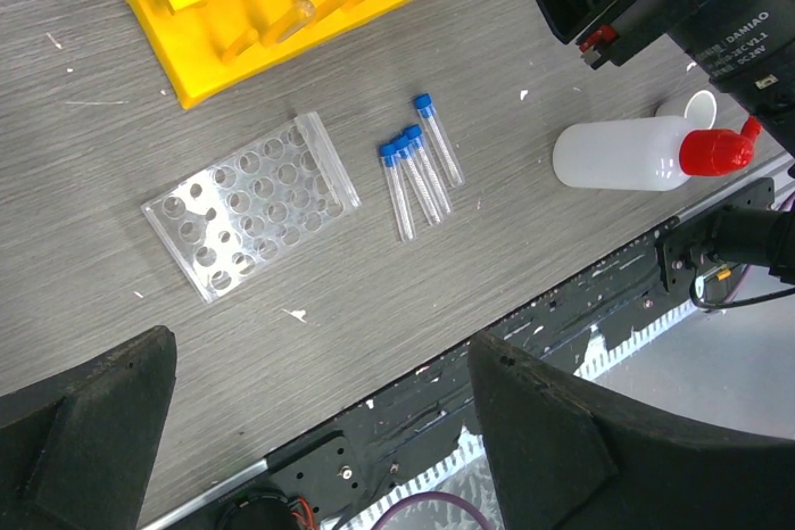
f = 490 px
* **sideways offset of the yellow rack at <220, 40> from fingertips:** 0.068 m left
* **the white squeeze bottle at <628, 154> distance (gripper tips):** 0.366 m
* **the lid at <715, 148> offset from gripper (L/R):** 0.278 m right
